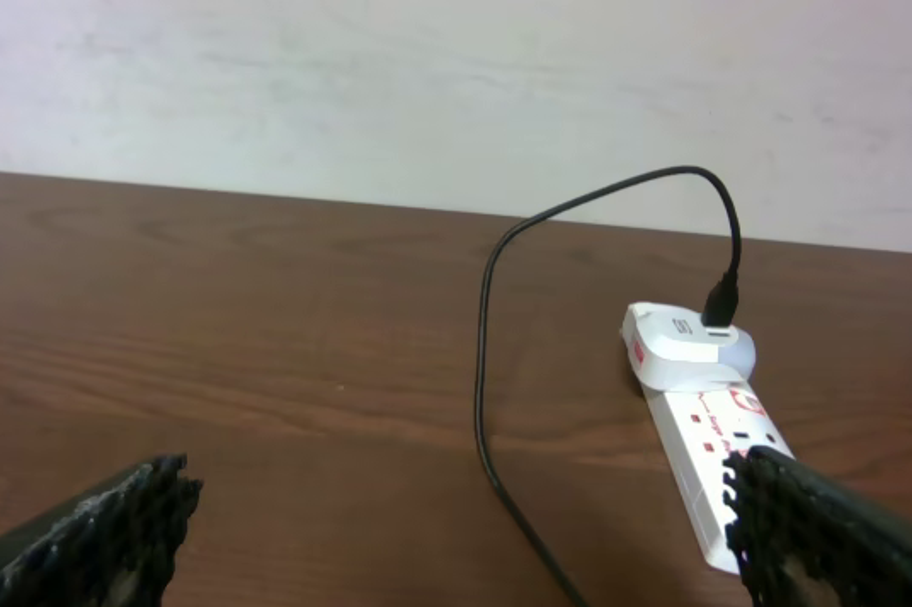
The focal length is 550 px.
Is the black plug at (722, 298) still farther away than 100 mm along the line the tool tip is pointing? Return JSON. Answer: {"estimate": true}
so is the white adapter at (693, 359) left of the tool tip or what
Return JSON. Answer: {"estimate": false}
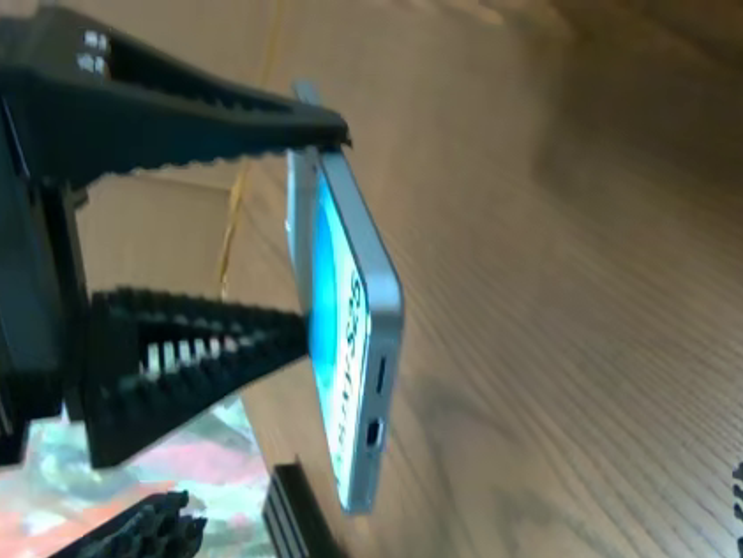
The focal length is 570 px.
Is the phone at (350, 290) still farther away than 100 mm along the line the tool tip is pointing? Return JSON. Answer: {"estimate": false}
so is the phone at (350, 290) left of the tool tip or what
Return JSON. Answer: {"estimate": true}
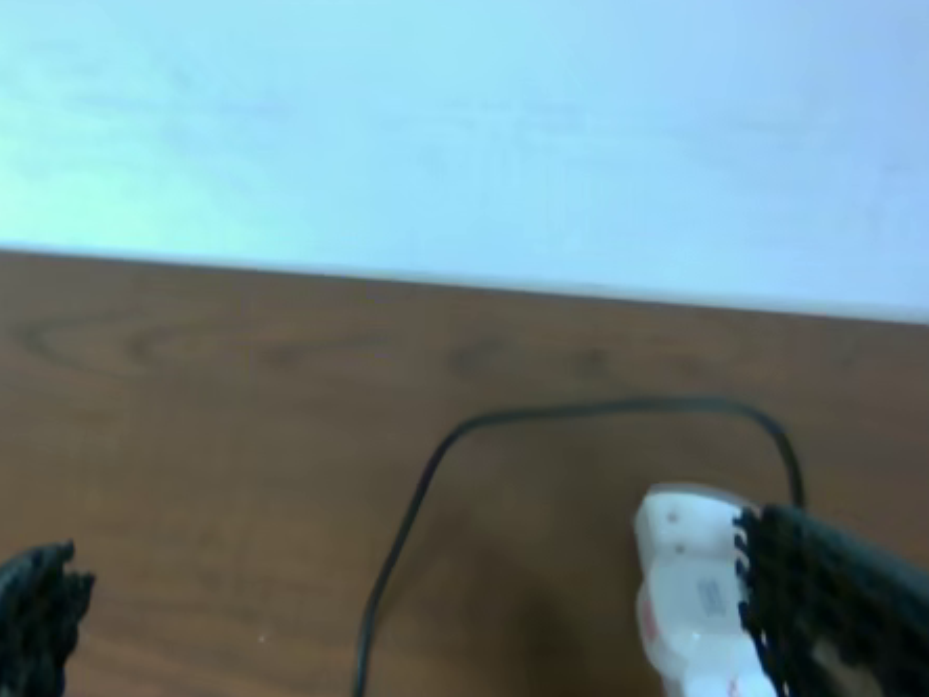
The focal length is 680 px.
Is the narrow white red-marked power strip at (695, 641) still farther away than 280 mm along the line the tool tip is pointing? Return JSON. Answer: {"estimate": false}
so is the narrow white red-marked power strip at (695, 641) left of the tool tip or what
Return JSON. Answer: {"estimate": false}
